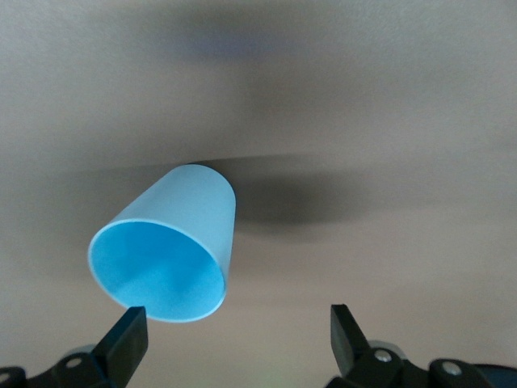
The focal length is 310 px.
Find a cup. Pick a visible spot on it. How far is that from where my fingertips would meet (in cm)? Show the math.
Where the fingertips would meet: pixel (239, 309), depth ~ 16.4 cm
Cup: pixel (160, 256), depth ~ 22.4 cm
Ahead = object depth - fingertip depth = 22.4 - 16.4 = 6.0 cm
Right of the fingertips ~ -6.1 cm
Down from the fingertips ~ -1.6 cm
Distance = sqrt(ahead**2 + right**2 + down**2) = sqrt(6.0**2 + (-6.1)**2 + (-1.6)**2) = 8.7 cm
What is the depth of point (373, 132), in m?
0.199
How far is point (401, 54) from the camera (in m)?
0.174
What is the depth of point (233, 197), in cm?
22.8
